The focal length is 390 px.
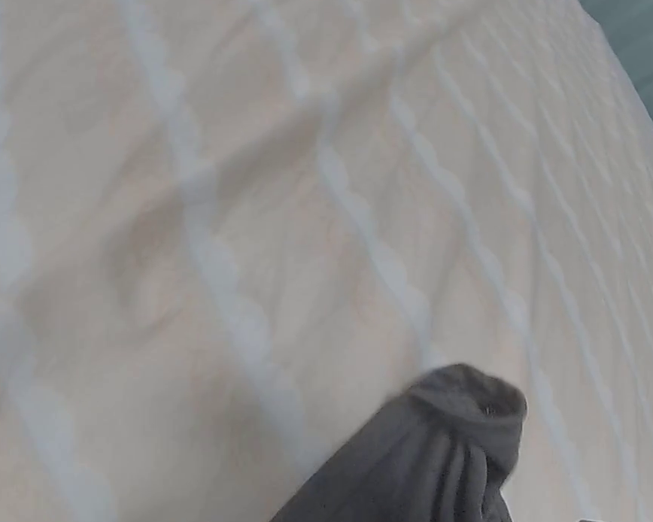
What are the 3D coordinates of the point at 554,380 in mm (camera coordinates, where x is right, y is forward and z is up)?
(148, 219, -75)

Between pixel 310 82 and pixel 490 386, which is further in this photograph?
pixel 310 82

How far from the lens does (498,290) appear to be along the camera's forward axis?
22.0cm

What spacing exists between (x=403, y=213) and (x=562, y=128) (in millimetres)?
297

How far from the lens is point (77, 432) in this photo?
110mm

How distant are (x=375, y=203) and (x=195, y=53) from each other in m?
0.118

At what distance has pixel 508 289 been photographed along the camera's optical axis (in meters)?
0.226

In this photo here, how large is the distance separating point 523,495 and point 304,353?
152 mm

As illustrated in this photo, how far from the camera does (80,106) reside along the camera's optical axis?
15.3 centimetres

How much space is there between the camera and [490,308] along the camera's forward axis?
0.211 meters

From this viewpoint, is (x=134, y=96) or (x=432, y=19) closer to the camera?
(x=134, y=96)

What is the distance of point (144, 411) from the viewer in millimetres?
121

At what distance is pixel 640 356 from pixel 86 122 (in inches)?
17.82

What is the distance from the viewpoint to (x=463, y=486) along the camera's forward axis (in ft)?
0.501

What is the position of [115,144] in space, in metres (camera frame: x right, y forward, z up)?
(-0.086, 0.153, 0.049)

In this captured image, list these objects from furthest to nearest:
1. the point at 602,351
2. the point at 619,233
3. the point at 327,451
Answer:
the point at 619,233
the point at 602,351
the point at 327,451

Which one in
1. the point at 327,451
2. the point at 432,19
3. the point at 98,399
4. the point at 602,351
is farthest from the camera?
the point at 432,19

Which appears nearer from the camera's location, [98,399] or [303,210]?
[98,399]

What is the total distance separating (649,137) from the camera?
665 millimetres

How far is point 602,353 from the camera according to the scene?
0.854 feet

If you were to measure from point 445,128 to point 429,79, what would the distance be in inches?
1.77

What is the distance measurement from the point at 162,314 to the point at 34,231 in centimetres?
5.6

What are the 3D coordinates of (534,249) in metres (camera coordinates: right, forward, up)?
(0.147, 0.257, 0.013)
